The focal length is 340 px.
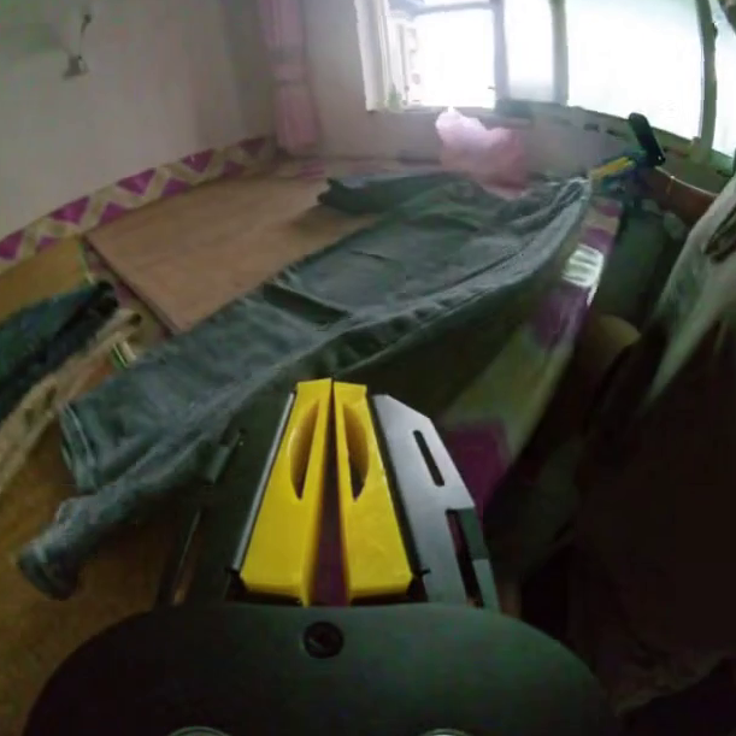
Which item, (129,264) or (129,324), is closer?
(129,324)

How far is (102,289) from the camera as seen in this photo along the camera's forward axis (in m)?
0.48

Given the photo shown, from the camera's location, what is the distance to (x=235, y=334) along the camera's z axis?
55.3cm

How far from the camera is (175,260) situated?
834 millimetres

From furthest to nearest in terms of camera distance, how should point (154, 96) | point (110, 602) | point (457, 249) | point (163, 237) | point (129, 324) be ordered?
point (154, 96) → point (163, 237) → point (457, 249) → point (129, 324) → point (110, 602)

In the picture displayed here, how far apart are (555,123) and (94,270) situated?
2.08m

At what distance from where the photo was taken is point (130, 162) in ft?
4.90

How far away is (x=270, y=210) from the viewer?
3.669ft

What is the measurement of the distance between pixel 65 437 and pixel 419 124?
6.782 feet

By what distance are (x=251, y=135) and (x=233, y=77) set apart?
0.43 m

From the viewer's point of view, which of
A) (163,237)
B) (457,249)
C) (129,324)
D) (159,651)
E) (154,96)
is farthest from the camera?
(154,96)

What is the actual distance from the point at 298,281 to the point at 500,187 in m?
1.06

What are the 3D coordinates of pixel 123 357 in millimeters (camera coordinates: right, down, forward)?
(-416, -21, 490)

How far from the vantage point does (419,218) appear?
34.69 inches

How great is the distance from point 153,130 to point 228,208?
43.54 inches

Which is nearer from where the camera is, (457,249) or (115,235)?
(457,249)

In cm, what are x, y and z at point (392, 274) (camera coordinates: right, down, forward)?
(5.1, -19.2, 68.9)

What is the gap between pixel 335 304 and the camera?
0.60 m

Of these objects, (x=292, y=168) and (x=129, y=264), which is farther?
(x=292, y=168)

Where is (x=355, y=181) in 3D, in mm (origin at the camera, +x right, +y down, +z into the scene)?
(-28, -584, 982)

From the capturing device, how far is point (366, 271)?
70.0cm

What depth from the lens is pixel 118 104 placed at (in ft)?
4.10

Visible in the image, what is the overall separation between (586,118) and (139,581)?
7.014ft
